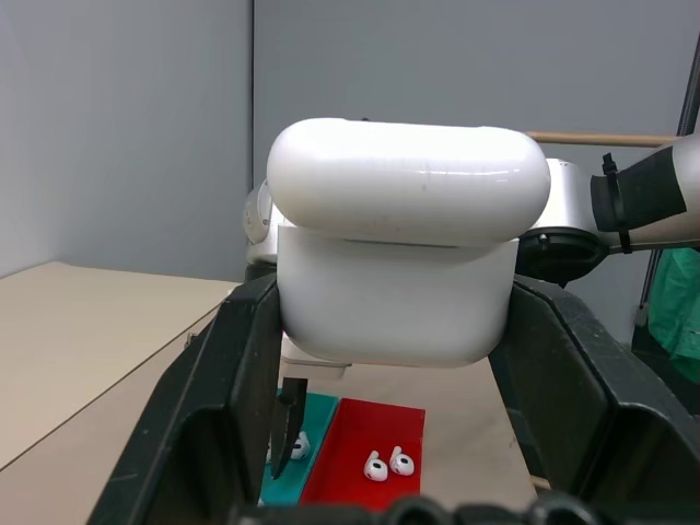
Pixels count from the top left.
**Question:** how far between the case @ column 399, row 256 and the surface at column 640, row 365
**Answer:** Approximately 44 millimeters.

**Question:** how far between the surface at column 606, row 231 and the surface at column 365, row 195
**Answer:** Approximately 265 millimeters.

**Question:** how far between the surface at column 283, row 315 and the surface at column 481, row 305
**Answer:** Approximately 41 millimeters.

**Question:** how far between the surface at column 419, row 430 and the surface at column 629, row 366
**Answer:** Approximately 312 millimeters.

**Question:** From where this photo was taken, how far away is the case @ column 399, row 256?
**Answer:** Looks like 86 millimeters.

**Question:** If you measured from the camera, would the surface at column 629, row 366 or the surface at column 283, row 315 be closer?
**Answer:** That's the surface at column 629, row 366.

